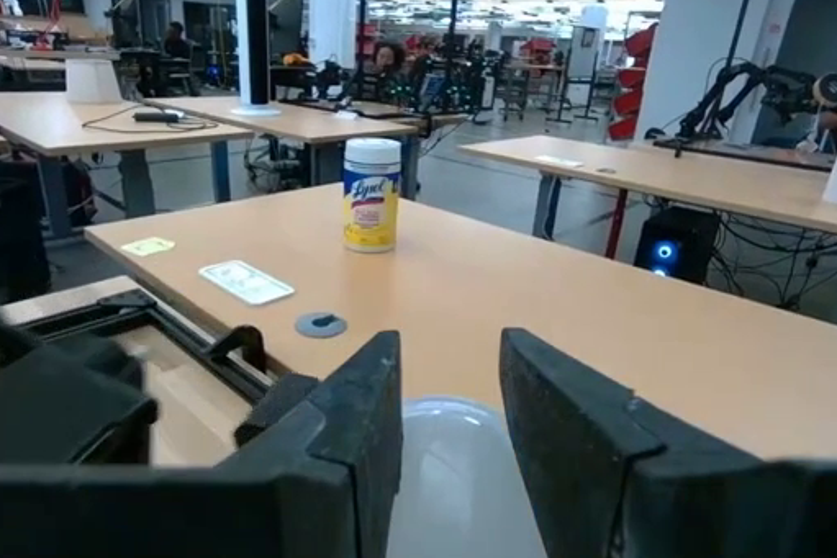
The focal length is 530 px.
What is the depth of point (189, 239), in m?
1.02
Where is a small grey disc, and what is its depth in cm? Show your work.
Location: (318, 324)
Edges: (295, 325), (346, 325)
Size in pixels = 346 - 295 = 51 px
Actual size ~ 7.0 cm
Depth = focal length * actual size / size in pixels = 530 * 7.0 / 51 = 72.7 cm
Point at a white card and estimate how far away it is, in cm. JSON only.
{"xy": [235, 275], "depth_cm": 87.8}
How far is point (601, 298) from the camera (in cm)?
86.0
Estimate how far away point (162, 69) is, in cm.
433.2
